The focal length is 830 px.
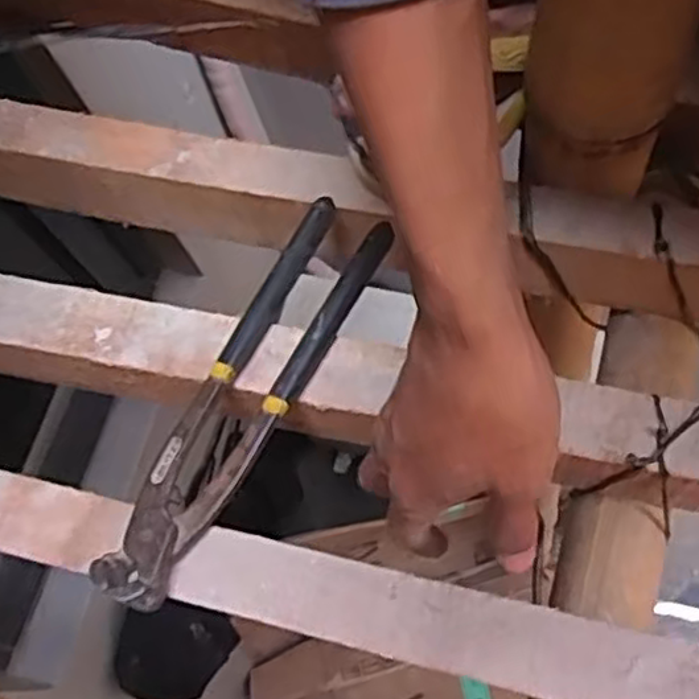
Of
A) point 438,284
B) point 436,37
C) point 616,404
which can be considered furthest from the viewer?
point 616,404

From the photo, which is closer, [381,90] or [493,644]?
[381,90]

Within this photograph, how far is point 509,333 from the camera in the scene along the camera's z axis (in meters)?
0.276

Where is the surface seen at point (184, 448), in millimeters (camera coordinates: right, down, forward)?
(-74, 45, 389)

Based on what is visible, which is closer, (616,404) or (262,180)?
(616,404)

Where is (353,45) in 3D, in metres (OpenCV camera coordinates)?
(0.002, -0.088, 0.246)

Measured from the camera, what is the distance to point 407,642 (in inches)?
13.87

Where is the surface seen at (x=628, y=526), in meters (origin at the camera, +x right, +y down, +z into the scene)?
(0.143, 0.091, 0.412)

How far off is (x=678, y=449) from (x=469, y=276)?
0.530 feet

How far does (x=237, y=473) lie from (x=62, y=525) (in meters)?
0.086

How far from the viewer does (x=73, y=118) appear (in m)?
0.526

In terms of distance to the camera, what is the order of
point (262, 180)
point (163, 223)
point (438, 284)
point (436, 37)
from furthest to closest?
point (163, 223) > point (262, 180) > point (438, 284) > point (436, 37)

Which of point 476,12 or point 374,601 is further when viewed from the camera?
point 374,601

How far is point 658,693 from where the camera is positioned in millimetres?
324

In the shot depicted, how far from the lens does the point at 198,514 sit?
0.377 meters

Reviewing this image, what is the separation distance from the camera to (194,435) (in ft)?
1.286

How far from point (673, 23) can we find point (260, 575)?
0.962ft

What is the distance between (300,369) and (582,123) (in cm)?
17.7

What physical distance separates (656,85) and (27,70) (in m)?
0.768

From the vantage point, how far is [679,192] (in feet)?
1.637

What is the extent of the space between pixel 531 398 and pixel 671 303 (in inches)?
7.80

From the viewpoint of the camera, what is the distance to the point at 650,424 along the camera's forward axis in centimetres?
37.4

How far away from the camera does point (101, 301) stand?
1.469 ft
